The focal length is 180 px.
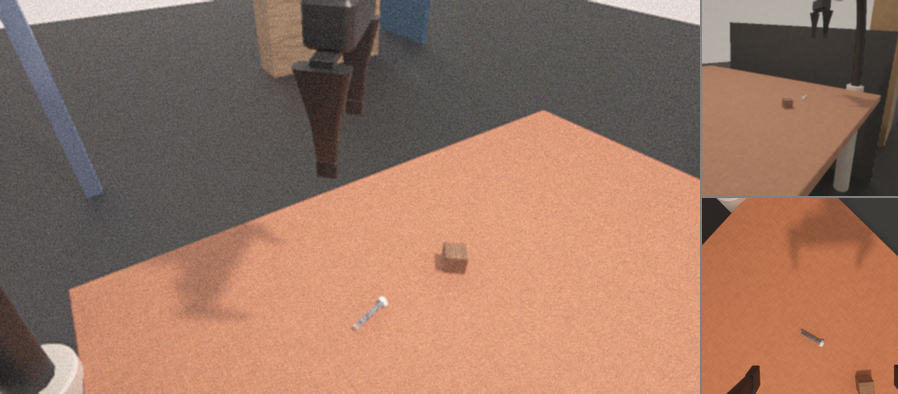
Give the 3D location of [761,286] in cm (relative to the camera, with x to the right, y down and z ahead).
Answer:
(-8.5, -2.2, 39.6)

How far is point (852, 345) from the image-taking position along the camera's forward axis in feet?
1.28

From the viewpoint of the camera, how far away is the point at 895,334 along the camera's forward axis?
38.3 centimetres

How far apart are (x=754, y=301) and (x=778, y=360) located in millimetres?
144

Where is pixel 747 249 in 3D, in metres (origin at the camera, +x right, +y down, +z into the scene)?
(-0.117, -0.104, 0.395)

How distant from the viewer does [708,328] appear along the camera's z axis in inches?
15.99

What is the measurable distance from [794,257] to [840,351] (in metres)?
0.23

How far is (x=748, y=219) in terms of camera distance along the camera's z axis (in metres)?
0.39

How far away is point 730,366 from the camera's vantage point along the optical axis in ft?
1.33

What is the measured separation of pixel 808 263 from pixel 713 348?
28.9 cm

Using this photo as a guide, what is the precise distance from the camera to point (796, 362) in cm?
39.8

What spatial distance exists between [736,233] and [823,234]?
19.4 cm

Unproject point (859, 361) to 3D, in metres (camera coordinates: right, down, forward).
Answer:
(0.134, 0.147, 0.390)

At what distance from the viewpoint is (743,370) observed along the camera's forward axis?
40.5 centimetres

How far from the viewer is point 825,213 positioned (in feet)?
1.26

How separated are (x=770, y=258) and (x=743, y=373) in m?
0.27

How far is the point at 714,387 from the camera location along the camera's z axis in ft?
1.34
